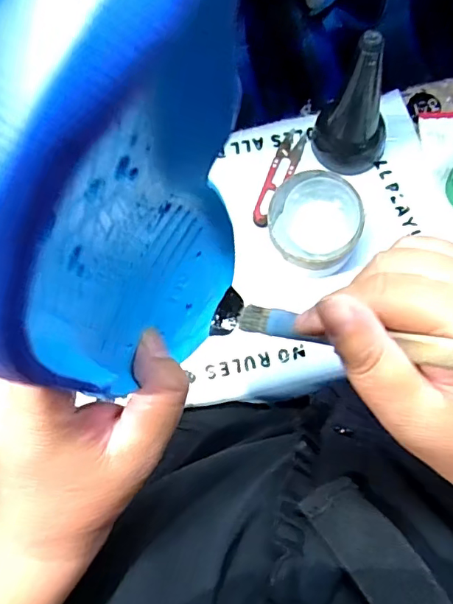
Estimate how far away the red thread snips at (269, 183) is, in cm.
48.5
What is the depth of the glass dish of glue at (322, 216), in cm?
44.8
